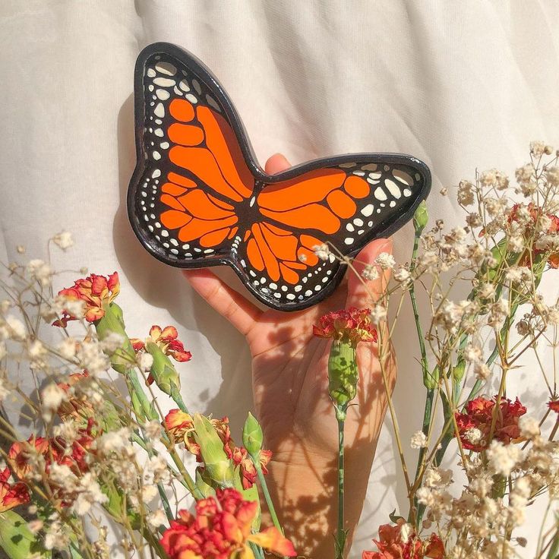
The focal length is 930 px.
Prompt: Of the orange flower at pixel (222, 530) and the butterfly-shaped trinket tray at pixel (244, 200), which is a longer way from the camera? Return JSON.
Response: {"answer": "butterfly-shaped trinket tray"}

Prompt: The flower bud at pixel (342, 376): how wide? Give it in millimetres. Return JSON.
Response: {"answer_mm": 15}

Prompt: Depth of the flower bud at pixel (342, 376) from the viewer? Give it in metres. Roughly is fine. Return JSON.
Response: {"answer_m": 0.45}

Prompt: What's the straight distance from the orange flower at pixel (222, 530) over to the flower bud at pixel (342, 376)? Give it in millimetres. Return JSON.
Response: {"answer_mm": 112}

